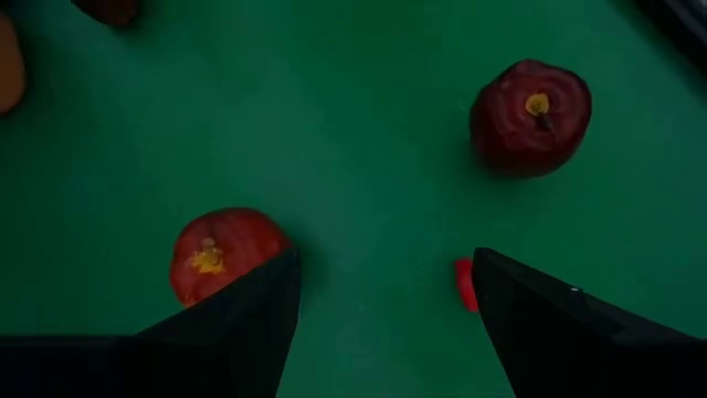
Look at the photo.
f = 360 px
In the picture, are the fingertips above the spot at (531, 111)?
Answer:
no
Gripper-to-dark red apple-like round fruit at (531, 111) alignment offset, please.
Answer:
right: 0.090 m, then up: 0.032 m
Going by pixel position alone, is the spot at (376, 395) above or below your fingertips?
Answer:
below
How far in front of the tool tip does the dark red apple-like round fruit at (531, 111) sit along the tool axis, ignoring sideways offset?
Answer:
around 0.114 m
